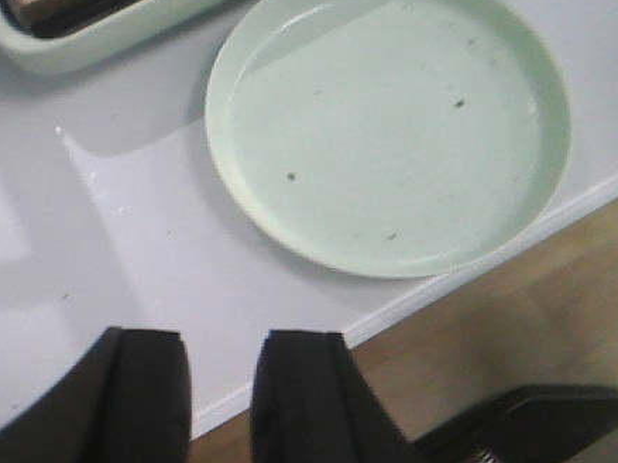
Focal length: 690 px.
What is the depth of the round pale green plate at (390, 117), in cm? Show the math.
True size ~ 18.3 cm
Edge pixels: (206, 120), (569, 120)
Apparent size = 569 - 206 = 363 px
Distance = focal length * true size / apparent size = 690 * 18.3 / 363 = 34.8 cm
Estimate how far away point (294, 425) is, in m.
0.088
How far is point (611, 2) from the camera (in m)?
0.391
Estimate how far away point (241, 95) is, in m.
0.383
